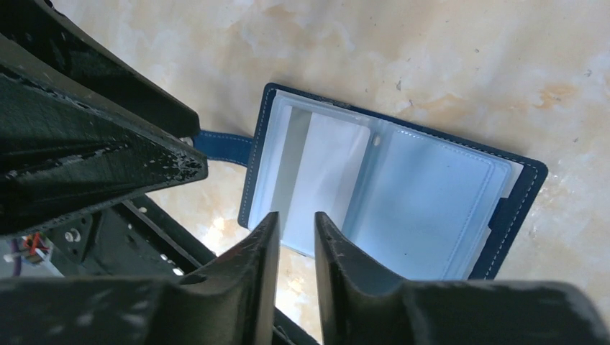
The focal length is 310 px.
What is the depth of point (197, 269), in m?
0.080
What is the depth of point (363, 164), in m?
0.178
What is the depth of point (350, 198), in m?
0.184
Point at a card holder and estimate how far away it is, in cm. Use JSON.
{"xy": [413, 188], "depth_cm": 17.0}
